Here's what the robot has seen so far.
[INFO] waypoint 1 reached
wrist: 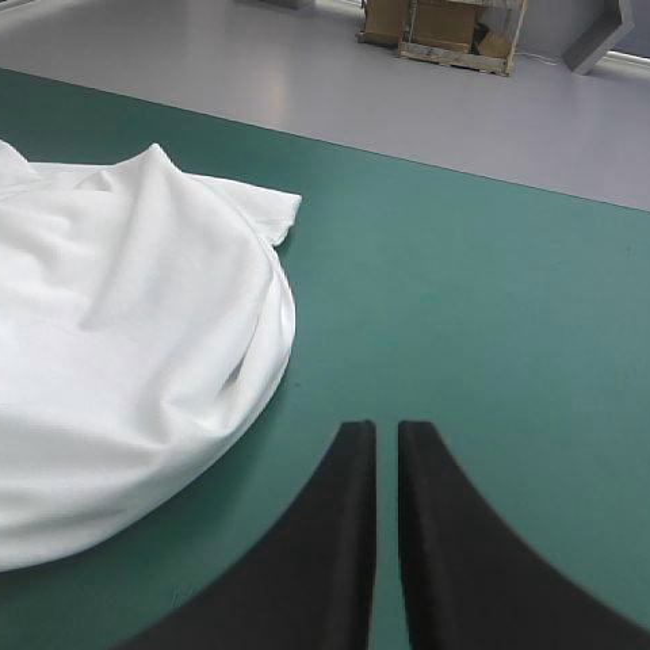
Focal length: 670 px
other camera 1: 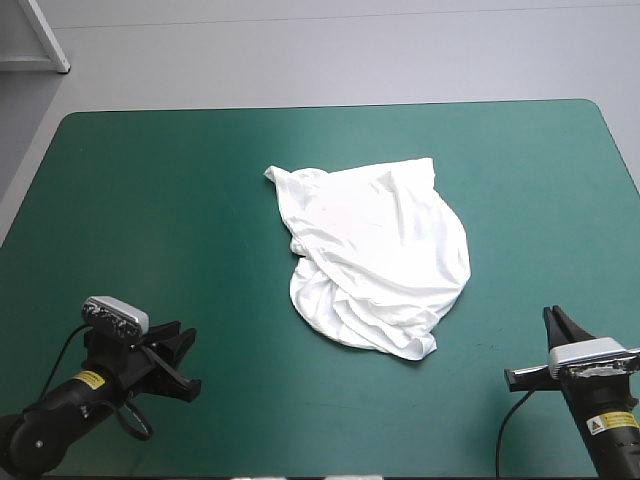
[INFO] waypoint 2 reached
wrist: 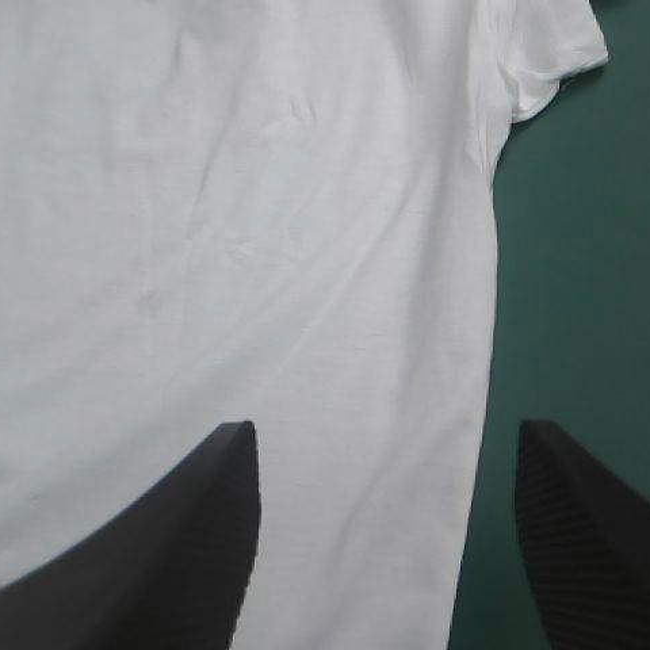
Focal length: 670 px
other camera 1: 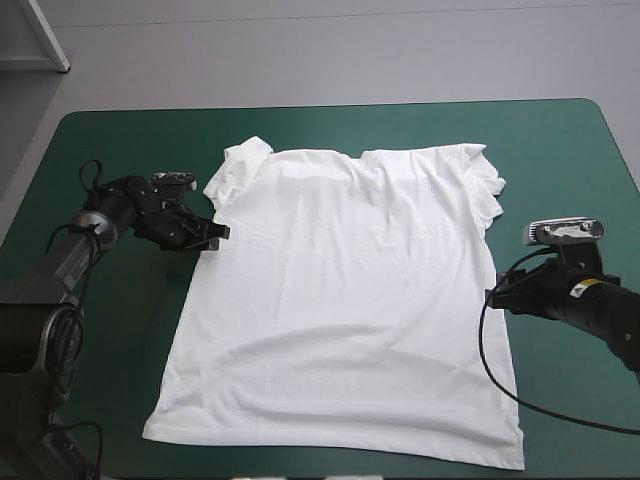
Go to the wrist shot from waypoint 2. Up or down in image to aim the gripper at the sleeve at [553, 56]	up
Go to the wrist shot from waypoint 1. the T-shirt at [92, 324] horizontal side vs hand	left
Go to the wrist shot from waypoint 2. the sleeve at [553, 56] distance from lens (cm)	32.4
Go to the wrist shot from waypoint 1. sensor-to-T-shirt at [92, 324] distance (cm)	37.3
